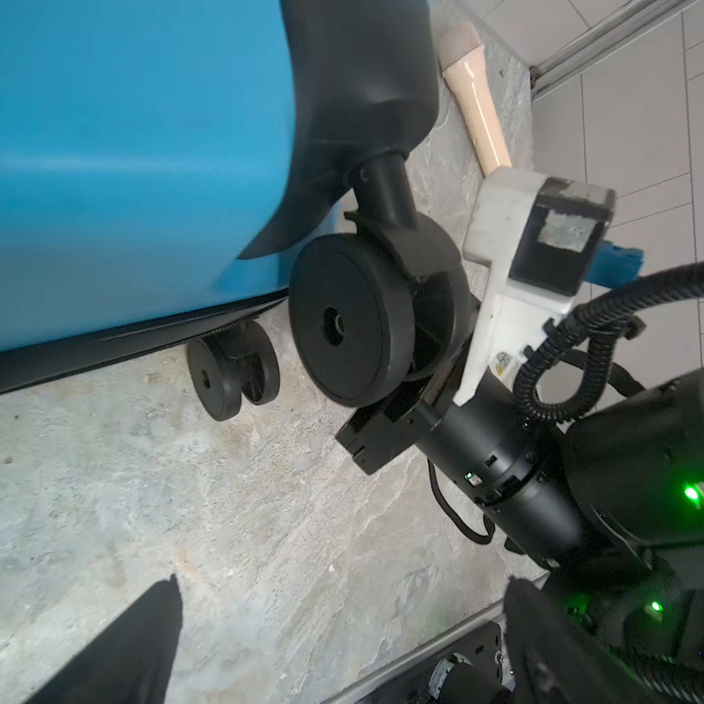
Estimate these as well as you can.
Operator: Please report the distance between the fingertips and the black caster wheel located at (348, 299). (in centimetres)
Robot: About 8.4 cm straight-line.
